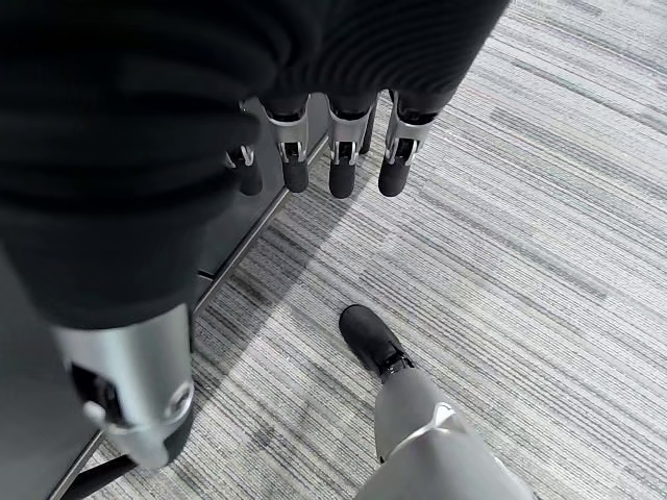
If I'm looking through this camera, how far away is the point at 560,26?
69.6 cm
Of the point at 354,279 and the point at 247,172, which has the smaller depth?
the point at 247,172
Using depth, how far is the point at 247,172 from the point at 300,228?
47.7 cm
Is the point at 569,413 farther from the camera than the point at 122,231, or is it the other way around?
the point at 569,413
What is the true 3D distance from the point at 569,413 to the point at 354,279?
39.0 cm
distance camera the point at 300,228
62.9 cm
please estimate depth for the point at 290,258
61.5 cm
